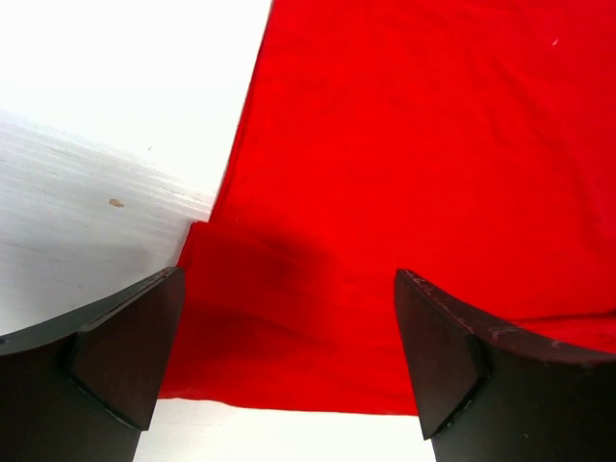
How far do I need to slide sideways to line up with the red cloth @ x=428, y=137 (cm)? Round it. right by 8
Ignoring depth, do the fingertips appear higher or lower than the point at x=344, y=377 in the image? higher
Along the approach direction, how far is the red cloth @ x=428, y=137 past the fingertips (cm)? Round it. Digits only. 10
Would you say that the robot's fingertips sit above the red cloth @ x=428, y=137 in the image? no
